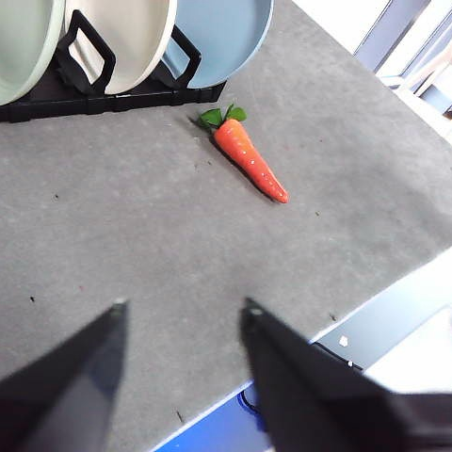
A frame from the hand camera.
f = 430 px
What do the fingertips have to move, sideways, up/down and forward/back, to reach the rack @ <21, 103> (cm)? left 18.7 cm; up 3.3 cm; forward 39.1 cm
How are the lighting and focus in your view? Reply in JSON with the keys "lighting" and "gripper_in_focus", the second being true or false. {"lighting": "bright, with washed-out areas at the right", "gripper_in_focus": false}
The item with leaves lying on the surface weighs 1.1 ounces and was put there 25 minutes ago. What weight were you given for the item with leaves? It weighs 1.1 ounces.
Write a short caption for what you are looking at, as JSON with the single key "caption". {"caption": "A carrot on a grey countertop beside a black rack of pastel dishes"}
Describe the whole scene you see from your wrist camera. A grey countertop fills most of the view, with an orange carrot with green leaves lying on it. Pale green, cream and light blue dishes stand in a black rack at the upper left. The dark, blurry fingers of the gripper reach in from the bottom edge.
